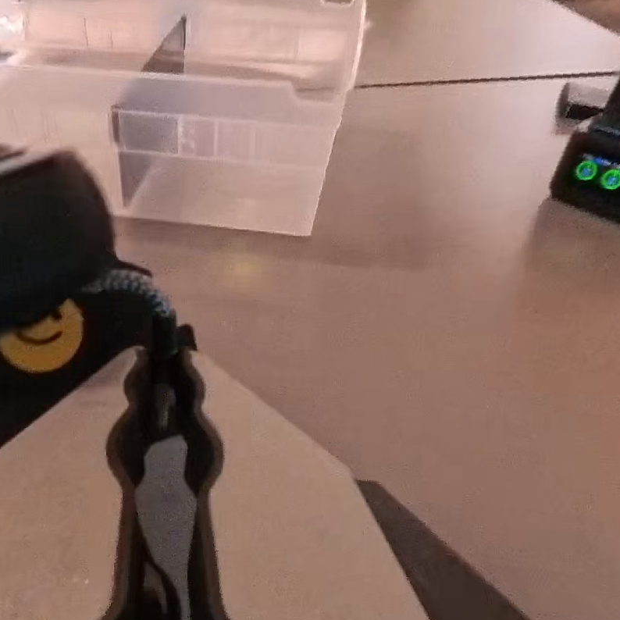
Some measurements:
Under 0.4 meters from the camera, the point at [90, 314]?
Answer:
yes
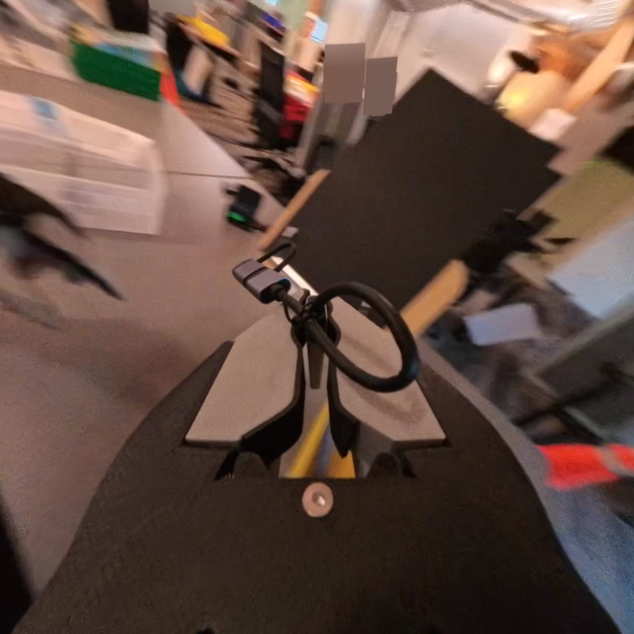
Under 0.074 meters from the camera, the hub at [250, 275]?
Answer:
no
